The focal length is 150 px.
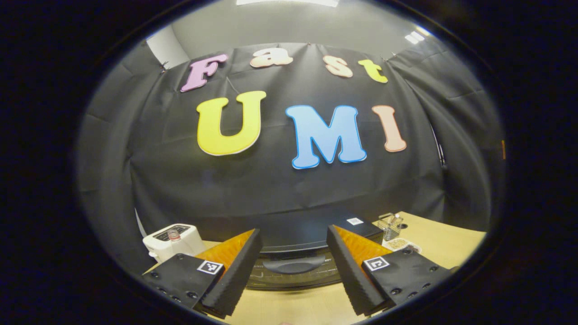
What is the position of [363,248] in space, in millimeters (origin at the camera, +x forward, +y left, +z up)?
(87, -60, -76)

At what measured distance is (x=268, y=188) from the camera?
581 millimetres

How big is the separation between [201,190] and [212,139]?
0.854 feet

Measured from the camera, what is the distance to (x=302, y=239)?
0.265m

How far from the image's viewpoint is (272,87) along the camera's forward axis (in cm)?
63.4

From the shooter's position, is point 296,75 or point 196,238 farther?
point 296,75

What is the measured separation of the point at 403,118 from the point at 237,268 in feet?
3.669

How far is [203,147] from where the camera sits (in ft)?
1.823

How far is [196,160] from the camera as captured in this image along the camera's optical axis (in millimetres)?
551

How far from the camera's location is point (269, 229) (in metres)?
0.338

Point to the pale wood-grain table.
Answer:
(451, 243)

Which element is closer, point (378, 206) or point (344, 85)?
point (378, 206)

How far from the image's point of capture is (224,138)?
572 mm

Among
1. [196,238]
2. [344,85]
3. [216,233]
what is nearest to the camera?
[196,238]

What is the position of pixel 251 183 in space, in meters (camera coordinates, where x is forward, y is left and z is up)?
(0.576, 0.156, -0.084)

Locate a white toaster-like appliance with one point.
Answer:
[174, 242]

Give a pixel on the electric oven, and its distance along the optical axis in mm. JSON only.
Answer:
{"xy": [298, 253], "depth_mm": 221}

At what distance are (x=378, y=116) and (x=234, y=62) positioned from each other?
962 millimetres

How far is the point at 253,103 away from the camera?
1.989ft

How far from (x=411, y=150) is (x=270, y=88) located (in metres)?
0.925
